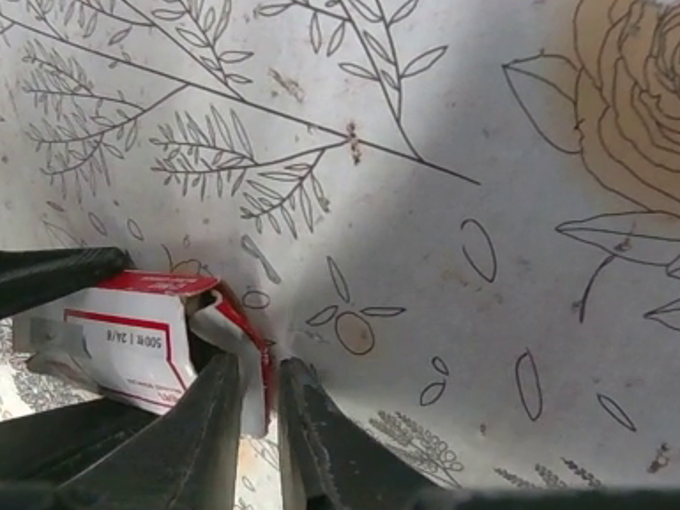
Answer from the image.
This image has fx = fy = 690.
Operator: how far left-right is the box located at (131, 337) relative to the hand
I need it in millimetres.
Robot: left 28 millimetres
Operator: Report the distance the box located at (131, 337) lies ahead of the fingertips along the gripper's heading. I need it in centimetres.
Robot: 0.9 centimetres
